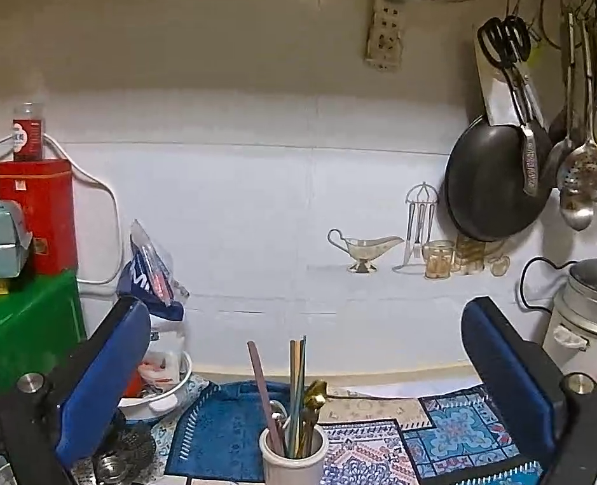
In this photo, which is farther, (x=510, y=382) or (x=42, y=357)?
(x=42, y=357)

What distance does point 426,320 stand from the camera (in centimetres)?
72.9

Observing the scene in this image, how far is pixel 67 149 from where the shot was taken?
0.60m

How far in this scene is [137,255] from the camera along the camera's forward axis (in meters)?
0.55

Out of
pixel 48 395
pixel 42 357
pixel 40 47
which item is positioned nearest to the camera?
pixel 48 395

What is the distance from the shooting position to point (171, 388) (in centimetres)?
57.6

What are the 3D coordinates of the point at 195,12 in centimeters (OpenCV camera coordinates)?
(-17.2, -37.1, 54.3)

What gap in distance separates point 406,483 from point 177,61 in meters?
0.76

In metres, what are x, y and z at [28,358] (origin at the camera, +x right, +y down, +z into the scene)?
(-0.389, 0.183, 0.452)

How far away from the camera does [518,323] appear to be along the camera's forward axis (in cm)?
75.2

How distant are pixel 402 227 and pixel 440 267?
0.11m

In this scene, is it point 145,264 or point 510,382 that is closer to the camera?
point 510,382

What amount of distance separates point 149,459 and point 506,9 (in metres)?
0.97

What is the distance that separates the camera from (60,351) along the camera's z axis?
54.3cm

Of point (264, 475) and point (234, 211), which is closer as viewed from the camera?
point (264, 475)

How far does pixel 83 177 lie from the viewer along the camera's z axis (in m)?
0.61

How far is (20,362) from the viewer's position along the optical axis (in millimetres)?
429

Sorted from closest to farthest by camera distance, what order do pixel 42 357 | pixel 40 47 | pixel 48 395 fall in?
pixel 48 395
pixel 42 357
pixel 40 47

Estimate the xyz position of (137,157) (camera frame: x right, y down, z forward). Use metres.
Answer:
(-0.274, -0.137, 0.611)

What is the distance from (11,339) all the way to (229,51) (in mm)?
549

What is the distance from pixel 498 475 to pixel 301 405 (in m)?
0.35

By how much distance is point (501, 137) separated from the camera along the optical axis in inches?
21.78

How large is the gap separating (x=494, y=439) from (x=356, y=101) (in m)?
0.64
